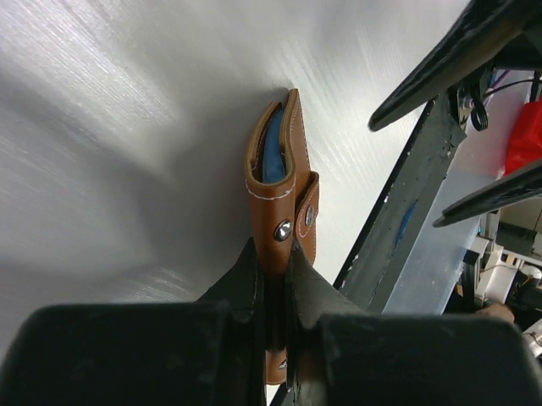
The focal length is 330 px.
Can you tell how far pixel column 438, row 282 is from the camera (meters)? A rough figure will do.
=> 0.55 meters.
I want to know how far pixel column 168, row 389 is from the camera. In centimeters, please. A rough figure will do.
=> 3 centimeters.
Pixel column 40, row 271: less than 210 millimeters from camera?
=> Yes.
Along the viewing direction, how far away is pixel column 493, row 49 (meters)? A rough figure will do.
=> 0.12 meters.
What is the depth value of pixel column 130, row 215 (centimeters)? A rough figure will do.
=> 11 centimeters.
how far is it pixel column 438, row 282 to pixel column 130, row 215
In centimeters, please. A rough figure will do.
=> 56 centimeters.
